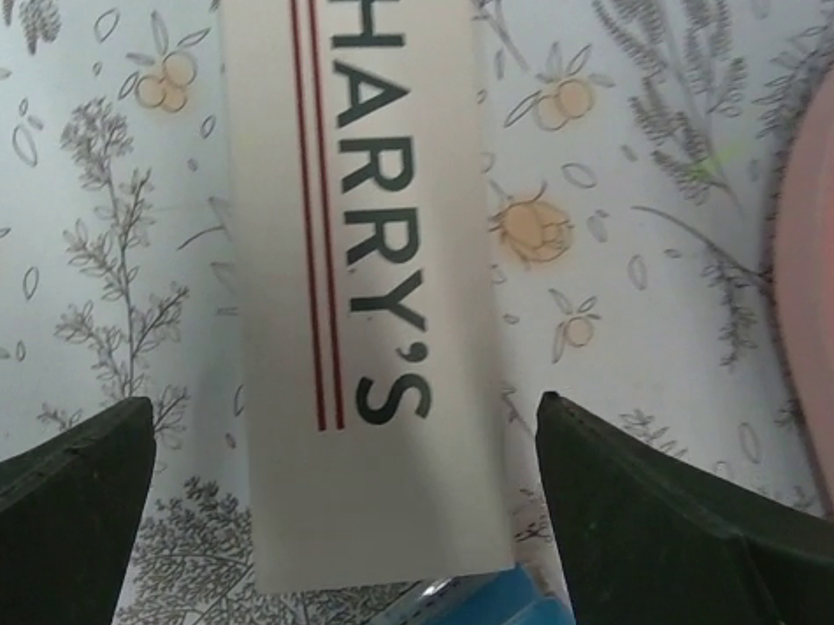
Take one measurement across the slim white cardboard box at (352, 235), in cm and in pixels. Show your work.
Actual span ≈ 5.4 cm
Endpoints: (238, 244), (486, 226)
Span in the image = √((486 − 238)² + (244 − 226)²) = 249 px
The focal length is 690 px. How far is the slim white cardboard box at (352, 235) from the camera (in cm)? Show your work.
Depth = focal length × actual span ÷ span in the image = 690 × 5.4 ÷ 249 = 15.0 cm
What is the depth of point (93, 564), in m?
0.114
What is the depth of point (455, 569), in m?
0.149
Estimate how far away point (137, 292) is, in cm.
18.0
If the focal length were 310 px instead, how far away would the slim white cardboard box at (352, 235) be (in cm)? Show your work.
Depth = focal length × actual span ÷ span in the image = 310 × 5.4 ÷ 249 = 6.7 cm
